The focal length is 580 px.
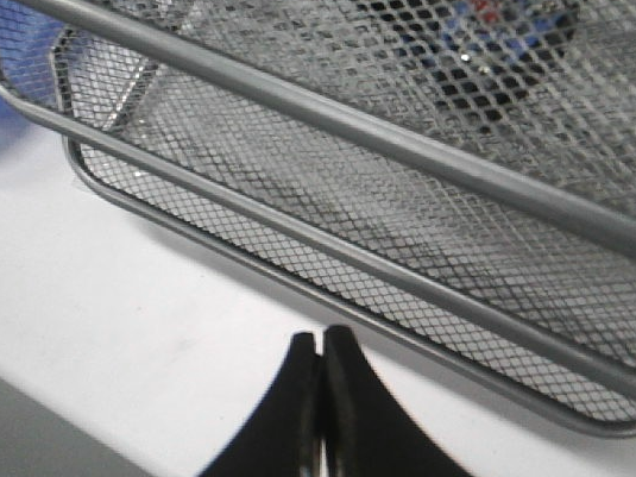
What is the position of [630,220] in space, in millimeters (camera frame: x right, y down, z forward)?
(50, -3, 95)

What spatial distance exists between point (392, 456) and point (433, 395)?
0.584 feet

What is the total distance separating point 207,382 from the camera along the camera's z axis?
0.834 feet

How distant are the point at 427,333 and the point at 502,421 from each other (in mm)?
43

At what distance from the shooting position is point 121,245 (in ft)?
0.917

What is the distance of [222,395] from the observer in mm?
252

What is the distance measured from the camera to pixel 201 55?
0.113 metres

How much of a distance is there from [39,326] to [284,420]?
22.9 centimetres

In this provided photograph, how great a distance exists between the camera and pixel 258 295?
0.263 metres

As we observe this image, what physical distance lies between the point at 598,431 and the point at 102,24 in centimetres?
18.2

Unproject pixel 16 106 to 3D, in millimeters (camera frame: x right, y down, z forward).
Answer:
(-93, -41, 181)

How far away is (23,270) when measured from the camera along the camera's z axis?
0.926ft

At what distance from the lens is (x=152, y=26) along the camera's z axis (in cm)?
11.9

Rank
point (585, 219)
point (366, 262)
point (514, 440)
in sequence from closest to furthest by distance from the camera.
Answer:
point (585, 219)
point (366, 262)
point (514, 440)

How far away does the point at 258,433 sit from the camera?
0.078 m

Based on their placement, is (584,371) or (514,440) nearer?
(584,371)

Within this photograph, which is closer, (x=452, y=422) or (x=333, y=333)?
(x=333, y=333)

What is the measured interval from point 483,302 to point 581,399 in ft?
0.213

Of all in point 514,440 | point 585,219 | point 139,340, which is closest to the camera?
point 585,219

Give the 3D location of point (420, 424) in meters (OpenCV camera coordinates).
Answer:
(0.041, 0.074, 0.239)

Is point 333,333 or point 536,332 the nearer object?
point 333,333

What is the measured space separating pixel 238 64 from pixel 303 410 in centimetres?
6.6

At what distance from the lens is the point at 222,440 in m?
0.247
